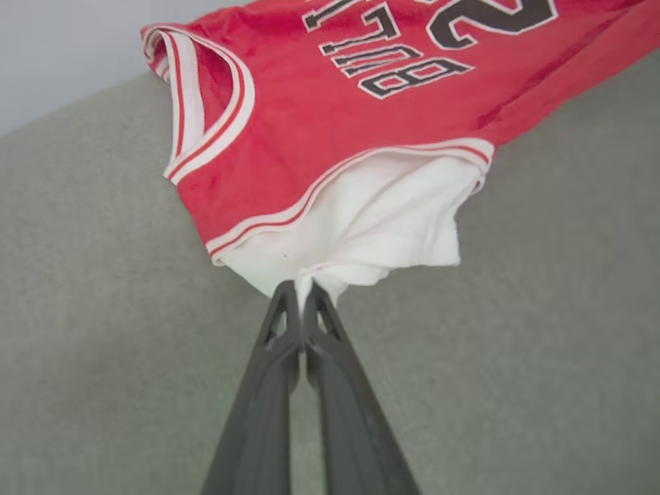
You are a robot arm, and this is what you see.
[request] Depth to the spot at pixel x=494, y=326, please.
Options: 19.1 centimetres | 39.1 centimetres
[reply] 19.1 centimetres
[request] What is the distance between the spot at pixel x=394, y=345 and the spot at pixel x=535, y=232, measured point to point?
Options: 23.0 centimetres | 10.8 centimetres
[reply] 10.8 centimetres
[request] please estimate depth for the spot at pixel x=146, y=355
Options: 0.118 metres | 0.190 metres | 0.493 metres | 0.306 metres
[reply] 0.190 metres
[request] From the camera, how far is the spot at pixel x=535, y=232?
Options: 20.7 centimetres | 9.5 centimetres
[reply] 20.7 centimetres
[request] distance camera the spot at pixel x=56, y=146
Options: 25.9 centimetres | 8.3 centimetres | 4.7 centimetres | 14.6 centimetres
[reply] 25.9 centimetres
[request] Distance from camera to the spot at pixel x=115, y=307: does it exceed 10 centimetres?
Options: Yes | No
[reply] Yes
